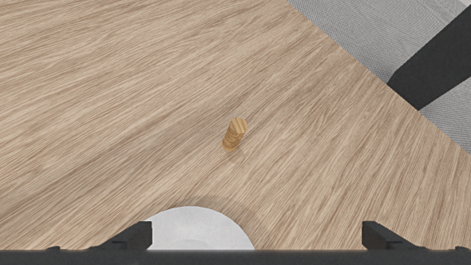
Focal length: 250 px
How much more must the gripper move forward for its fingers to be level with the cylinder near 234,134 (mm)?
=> 284 mm
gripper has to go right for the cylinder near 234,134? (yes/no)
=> no
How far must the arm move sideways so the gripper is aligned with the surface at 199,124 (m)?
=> left by 0.109 m
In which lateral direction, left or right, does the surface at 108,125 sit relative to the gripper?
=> left
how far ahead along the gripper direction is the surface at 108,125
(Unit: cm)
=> 28.4 cm
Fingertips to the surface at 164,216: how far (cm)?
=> 27.0 cm
